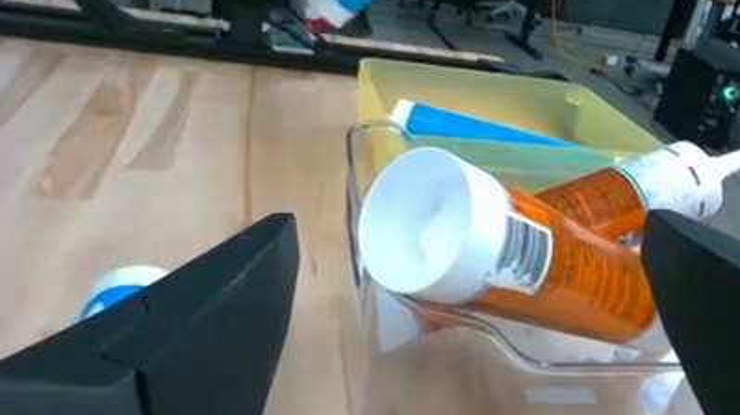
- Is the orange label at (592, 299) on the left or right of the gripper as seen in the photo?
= right
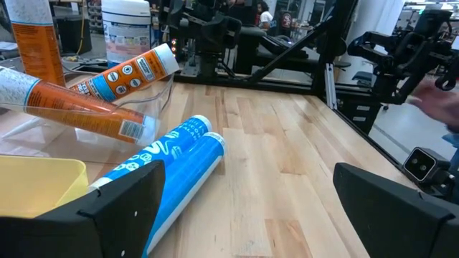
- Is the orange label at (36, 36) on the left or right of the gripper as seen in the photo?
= left
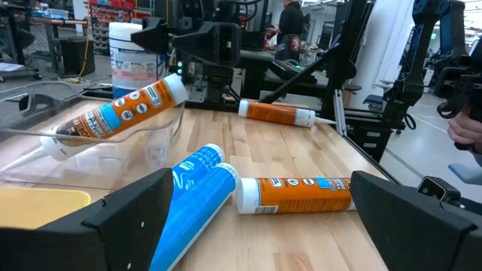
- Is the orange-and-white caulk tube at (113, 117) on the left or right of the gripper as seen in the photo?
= left
